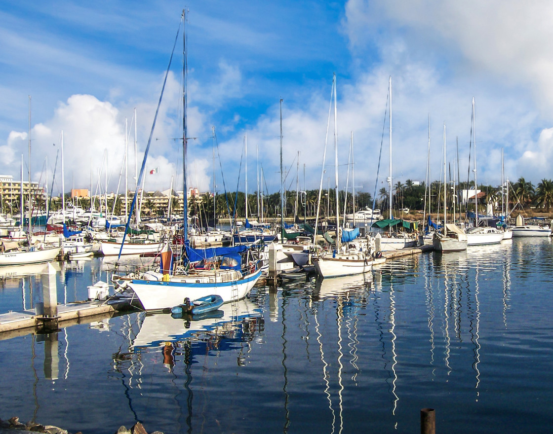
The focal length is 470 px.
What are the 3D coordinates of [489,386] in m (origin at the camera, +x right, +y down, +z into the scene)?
(6.37, 5.07, 13.97)

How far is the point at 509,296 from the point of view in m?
28.5

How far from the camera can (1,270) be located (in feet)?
144

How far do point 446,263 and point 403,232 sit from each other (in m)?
15.3

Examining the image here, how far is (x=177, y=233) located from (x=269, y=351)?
4263cm

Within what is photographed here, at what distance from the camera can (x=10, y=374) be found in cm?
1568

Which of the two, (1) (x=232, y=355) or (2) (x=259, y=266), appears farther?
(2) (x=259, y=266)

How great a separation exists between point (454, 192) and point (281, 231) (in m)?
32.5

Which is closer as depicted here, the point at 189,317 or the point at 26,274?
the point at 189,317

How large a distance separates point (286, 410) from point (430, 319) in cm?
1270

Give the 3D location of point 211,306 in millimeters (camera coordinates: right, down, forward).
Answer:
(-3452, 4729, 24656)

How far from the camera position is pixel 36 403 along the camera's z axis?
522 inches

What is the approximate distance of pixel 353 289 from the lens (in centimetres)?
3241

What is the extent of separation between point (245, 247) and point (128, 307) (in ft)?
31.2

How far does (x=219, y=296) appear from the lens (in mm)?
25906

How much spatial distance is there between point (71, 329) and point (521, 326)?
20407mm

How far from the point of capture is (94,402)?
13.2 meters

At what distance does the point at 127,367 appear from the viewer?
16.4 metres

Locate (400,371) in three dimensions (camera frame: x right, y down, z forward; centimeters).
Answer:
(406, 508, 1534)

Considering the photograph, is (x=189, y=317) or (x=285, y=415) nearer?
(x=285, y=415)

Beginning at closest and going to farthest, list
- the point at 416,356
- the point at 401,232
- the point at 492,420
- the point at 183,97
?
the point at 492,420 → the point at 416,356 → the point at 183,97 → the point at 401,232

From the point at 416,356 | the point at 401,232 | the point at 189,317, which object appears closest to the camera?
the point at 416,356

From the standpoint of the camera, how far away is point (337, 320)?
76.5 feet
